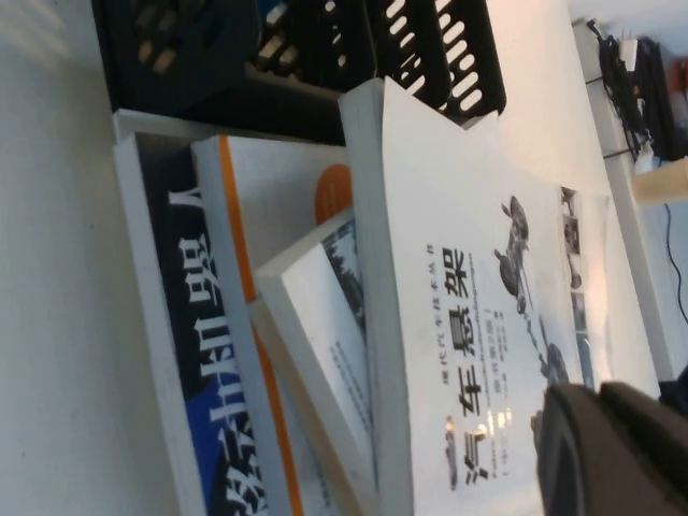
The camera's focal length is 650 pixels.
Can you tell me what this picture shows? Several books with Chinese titles stand close together beside a black slotted basket, with part of a dark gripper at the lower right.
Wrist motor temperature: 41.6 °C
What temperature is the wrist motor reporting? 41.6 °C
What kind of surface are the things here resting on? They are resting on a plain, pale surface that looks like a tabletop.
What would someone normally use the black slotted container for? It is normally used for holding and organizing items.
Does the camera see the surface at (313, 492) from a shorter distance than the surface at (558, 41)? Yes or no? yes
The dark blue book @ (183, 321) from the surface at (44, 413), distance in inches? 2.9in
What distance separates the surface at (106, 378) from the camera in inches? 12.0in
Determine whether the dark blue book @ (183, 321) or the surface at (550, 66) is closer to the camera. the dark blue book @ (183, 321)
